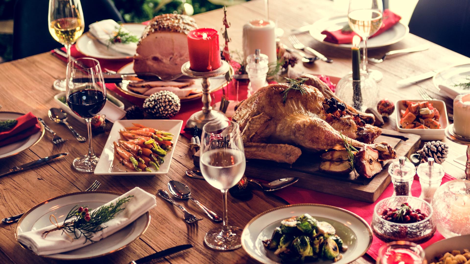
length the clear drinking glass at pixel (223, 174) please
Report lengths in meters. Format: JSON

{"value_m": 0.22}

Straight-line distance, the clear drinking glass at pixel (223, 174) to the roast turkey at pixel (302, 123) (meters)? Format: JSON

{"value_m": 0.33}

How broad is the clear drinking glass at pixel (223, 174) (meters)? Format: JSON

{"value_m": 0.07}

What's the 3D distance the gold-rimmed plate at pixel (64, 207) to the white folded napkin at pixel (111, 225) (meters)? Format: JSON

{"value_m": 0.15}

